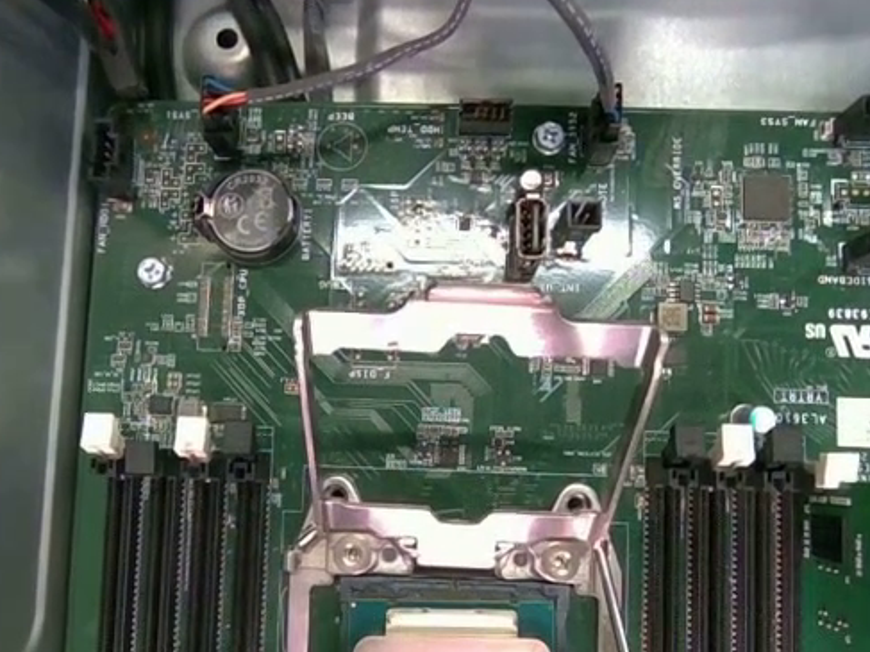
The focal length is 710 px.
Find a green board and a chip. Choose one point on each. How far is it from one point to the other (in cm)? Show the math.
Green board: at (470, 433), depth ~ 16.6 cm
Chip: at (765, 192), depth ~ 16.8 cm
Offset across the image ~ 9.1 cm
Depth offset = 16.8 - 16.6 = 0.2 cm
Straight-line distance = sqrt(offset across the image**2 + depth offset**2) = sqrt(9.1**2 + 0.2**2) = 9.1 cm
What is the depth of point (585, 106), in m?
0.171
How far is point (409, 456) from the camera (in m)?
0.166
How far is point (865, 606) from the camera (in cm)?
13.3
